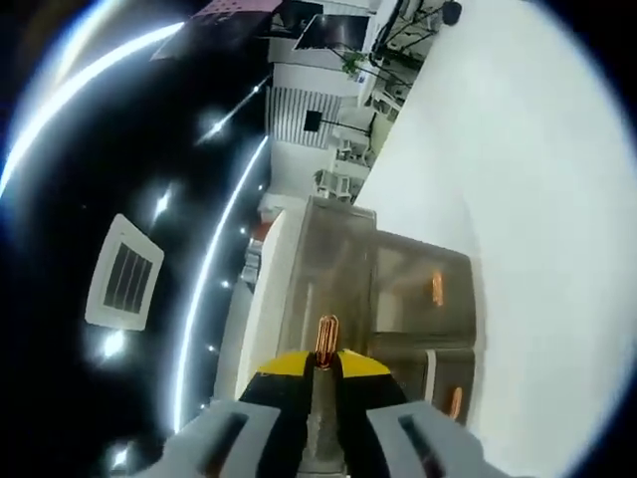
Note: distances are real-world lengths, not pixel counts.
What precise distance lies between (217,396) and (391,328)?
5.628 m

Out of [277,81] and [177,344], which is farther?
[277,81]

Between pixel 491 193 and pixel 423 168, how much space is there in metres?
0.211

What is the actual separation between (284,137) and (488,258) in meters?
5.460

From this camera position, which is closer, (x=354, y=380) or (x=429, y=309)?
(x=354, y=380)

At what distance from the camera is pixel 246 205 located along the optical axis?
16.522 ft

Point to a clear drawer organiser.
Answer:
(398, 289)

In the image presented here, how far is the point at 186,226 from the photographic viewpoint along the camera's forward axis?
106.28 inches

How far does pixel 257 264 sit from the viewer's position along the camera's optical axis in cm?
500.2

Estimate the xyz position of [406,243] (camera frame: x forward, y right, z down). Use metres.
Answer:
(0.209, 0.088, -0.009)

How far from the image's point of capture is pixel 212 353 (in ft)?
13.436

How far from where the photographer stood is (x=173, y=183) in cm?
214.6

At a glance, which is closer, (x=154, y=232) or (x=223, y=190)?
(x=154, y=232)

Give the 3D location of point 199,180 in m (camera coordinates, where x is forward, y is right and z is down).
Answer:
(2.743, -1.933, -1.118)

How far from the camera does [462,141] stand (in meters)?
0.245

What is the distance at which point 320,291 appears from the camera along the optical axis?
0.157 m

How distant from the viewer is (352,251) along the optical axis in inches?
6.82

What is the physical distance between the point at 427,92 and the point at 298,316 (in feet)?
1.829
